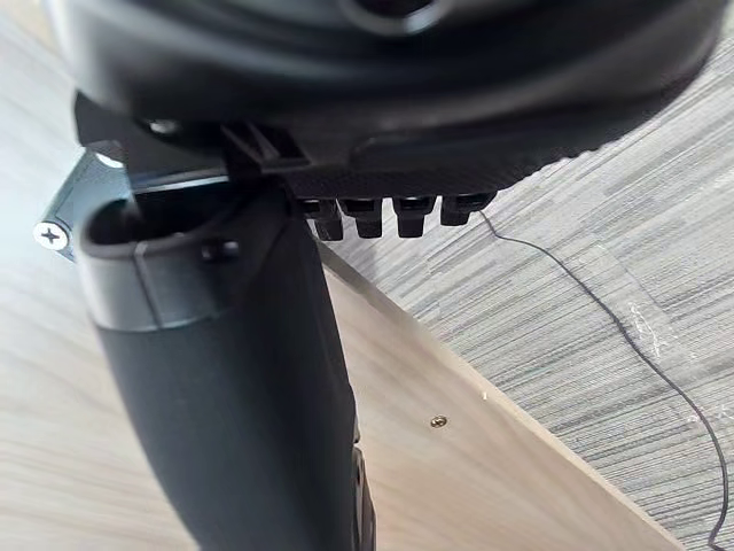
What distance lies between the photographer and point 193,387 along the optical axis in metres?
0.049

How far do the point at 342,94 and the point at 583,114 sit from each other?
0.031 metres

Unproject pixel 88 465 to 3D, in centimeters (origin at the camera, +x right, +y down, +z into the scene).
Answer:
(-11.5, 7.5, 13.8)

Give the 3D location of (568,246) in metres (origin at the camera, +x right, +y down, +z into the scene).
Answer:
(0.519, -0.090, 0.924)

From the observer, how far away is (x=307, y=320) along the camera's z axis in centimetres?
6.2

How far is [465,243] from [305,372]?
1169 millimetres

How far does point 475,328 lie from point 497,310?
80 millimetres

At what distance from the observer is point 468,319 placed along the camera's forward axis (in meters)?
1.021

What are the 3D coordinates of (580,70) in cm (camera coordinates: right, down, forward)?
(2.3, -2.3, 3.8)

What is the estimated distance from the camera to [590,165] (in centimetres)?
99.9

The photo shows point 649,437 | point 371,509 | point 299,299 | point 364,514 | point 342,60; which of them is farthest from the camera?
point 649,437

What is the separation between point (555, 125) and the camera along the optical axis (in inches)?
1.80

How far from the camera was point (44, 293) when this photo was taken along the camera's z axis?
0.330 feet

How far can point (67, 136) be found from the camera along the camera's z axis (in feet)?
0.274

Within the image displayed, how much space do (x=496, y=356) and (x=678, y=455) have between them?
393 millimetres

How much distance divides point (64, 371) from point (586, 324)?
915mm

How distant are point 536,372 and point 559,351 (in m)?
0.072

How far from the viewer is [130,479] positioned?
0.146m

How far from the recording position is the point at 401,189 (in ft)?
0.228

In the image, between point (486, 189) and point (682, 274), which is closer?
point (486, 189)

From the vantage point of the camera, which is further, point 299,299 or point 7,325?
point 7,325

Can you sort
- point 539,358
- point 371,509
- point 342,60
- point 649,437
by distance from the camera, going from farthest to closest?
point 539,358, point 649,437, point 371,509, point 342,60
